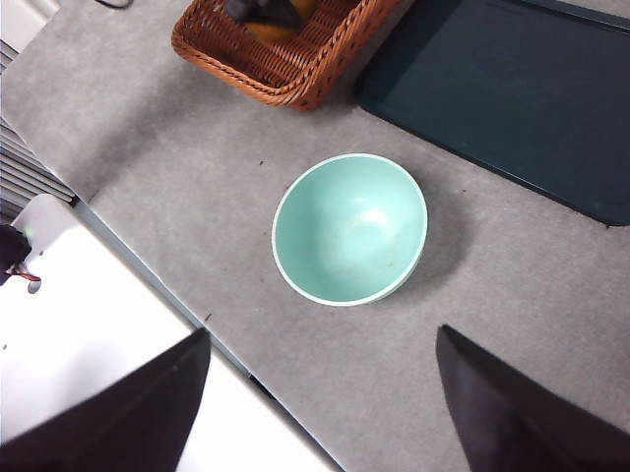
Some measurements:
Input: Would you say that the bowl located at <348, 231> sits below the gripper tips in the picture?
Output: no
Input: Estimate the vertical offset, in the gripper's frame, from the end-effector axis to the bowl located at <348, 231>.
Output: down by 6.3 cm
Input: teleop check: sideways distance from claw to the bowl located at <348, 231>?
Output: right by 2.2 cm
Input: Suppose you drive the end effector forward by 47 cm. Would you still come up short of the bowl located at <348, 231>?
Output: no
